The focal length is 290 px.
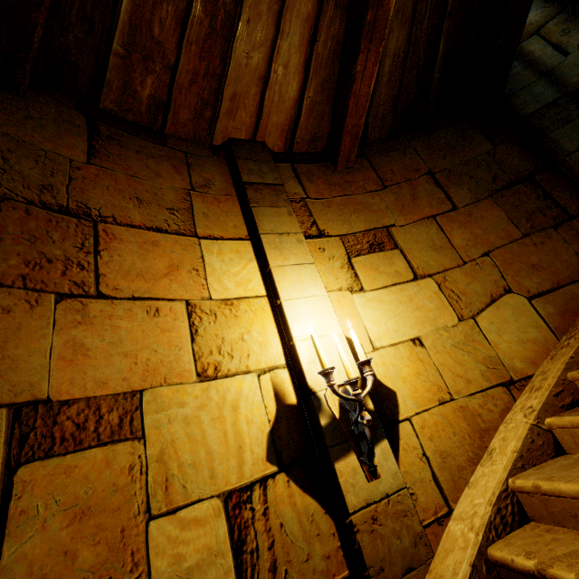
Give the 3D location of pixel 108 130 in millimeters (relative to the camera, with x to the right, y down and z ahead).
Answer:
(-1688, -1477, 2693)

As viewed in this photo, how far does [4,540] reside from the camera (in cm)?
112

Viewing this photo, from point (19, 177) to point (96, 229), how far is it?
0.52m

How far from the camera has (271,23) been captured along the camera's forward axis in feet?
8.61

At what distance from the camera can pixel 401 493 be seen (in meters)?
1.92

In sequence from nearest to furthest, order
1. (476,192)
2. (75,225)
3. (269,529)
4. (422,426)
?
(269,529)
(75,225)
(422,426)
(476,192)

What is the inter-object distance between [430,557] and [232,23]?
4.27 m

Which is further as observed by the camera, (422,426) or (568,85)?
(568,85)

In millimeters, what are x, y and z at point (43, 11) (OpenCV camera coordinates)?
(-1599, -1811, 1885)

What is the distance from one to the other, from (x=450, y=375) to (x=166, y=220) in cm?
286

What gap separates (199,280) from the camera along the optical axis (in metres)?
2.35

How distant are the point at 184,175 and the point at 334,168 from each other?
6.33ft

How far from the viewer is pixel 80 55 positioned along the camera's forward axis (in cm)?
243

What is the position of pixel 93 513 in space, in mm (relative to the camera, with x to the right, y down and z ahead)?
(-894, 1022, 1321)

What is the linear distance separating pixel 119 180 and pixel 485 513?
3553 mm

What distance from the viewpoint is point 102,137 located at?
8.54 feet

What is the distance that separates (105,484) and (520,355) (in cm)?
330

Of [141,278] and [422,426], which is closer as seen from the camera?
[141,278]

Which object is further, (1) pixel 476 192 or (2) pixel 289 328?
(1) pixel 476 192

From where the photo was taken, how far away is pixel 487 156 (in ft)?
11.9

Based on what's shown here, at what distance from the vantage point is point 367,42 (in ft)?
8.54

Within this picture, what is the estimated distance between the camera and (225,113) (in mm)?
3176

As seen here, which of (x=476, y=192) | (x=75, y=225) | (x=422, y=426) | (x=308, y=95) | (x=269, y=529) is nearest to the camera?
(x=269, y=529)
